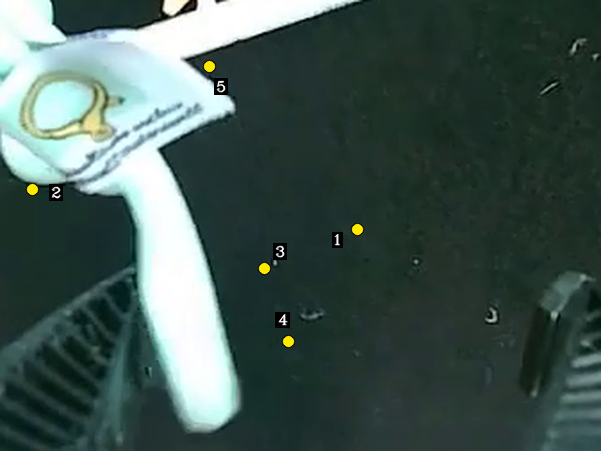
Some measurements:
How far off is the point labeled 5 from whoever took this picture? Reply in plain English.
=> 24.9 cm.
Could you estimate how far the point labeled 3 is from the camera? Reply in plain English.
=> I'd say 26.1 cm.
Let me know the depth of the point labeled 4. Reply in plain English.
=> 26.5 cm from the camera.
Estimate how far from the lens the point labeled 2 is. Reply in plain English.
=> I'd estimate 25.5 cm.
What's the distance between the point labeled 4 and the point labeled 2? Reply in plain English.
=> approx 9.7 cm
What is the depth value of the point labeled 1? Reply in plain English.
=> The camera is 25.9 cm from the point labeled 1.
